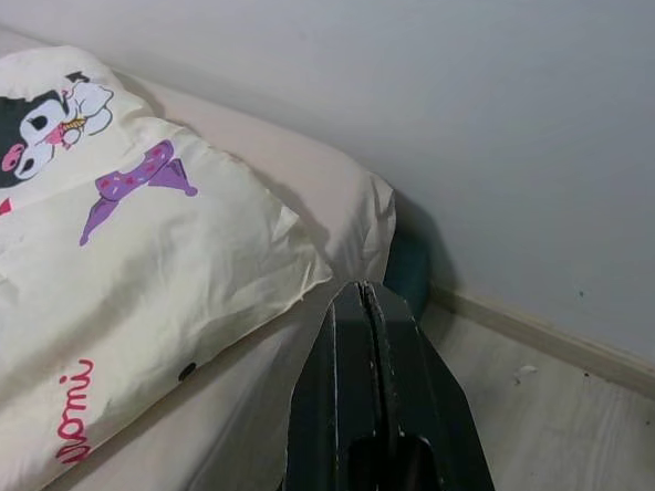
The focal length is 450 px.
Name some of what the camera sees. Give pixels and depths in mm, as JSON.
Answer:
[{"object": "light skirting board", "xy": [548, 335], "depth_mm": 719}]

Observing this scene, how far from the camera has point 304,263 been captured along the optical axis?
0.443 m

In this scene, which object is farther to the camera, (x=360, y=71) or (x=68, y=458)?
(x=360, y=71)

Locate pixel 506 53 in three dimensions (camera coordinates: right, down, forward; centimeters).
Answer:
(16.0, -17.2, 40.2)

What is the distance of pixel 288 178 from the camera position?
1.778ft

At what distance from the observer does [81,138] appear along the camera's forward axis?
1.705 ft

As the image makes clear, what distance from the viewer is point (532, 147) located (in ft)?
1.522

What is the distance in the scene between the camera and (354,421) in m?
0.067

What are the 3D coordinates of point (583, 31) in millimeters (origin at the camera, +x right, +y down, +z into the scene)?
(203, -170, 355)

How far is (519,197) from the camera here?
0.528 m

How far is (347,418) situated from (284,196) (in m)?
0.468

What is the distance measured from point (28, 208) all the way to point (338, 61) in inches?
14.84

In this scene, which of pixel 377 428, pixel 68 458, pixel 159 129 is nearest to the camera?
pixel 377 428

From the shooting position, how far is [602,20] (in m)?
0.342

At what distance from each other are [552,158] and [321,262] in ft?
0.858

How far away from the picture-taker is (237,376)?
0.417 m

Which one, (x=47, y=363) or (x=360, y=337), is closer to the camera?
(x=360, y=337)

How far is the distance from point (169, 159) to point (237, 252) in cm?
12.1
